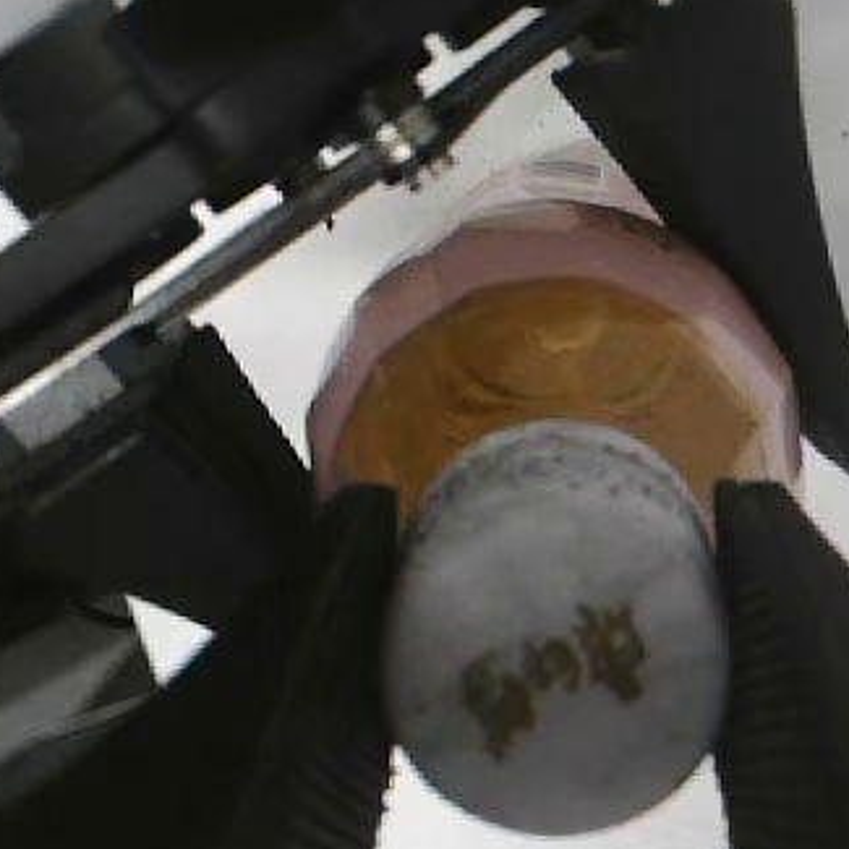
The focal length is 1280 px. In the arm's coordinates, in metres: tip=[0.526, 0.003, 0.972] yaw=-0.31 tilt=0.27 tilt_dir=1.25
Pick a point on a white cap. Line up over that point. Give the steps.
White cap: at (555, 628)
Where the gripper would land: (561, 586)
Error right in the image ≈ -0.002 m
Error up in the image ≈ 0.005 m (as if seen from straight overhead; perspective puts the point's pixel below the landing spot)
Image right, in the arm's axes = (cos(yaw), sin(yaw)) = (cos(-0.31), sin(-0.31)) = (0.952, -0.305)
Image up, in the arm's axes = (-sin(yaw), cos(yaw)) = (0.305, 0.952)
Move = error right × image right + error up × image up = -0.002 × (0.952, -0.305) + 0.005 × (0.305, 0.952) = (0.000, 0.005) m
Goal = tip + move = (0.526, 0.003) + (0.000, 0.005) = (0.526, 0.008) m
Distance to move = √(0.000² + 0.005²) = 0.005 m
Already lined up (within 0.02 m)? 0.005 < 0.02, so yes
